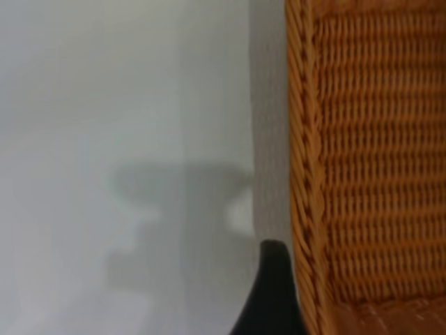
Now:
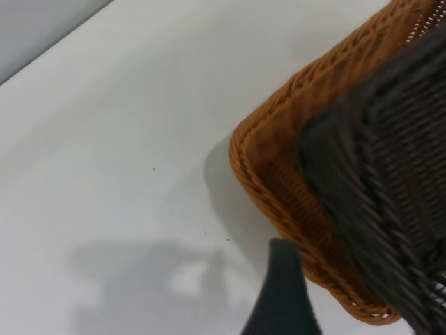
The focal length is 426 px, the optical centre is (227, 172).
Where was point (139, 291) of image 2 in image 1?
[206, 178]
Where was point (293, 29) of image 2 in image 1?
out of view
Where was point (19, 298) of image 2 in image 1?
[77, 133]
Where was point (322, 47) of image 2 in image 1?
out of view
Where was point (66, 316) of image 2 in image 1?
[120, 172]
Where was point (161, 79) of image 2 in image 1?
out of view
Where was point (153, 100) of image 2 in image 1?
out of view
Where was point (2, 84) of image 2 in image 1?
out of view
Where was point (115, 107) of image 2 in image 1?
out of view
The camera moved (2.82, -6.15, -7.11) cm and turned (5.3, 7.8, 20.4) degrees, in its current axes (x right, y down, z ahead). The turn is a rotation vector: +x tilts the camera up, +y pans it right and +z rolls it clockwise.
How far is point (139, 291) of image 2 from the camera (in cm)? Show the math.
Match in image 1: (206, 178)
Lens distortion: small
With the camera's turn undone = (206, 178) rotated by (-5.3, -7.8, -20.4) degrees = (159, 235)
Parallax in y = 235 - 291 = -56 px
Pixels from centre = 235 - 172 = 63 px
Depth = (focal length * move down - pixels from centre * move ahead) / parallax = (426 * (-6.15) - 63 * (-7.11)) / (-56) = (-2619.9 - (-447.93)) / (-56) = -2171.97 / (-56) = 38.8 cm
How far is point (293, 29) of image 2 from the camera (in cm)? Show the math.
Match in image 1: out of view, so can't triangulate
Depth ~ 48.0 cm
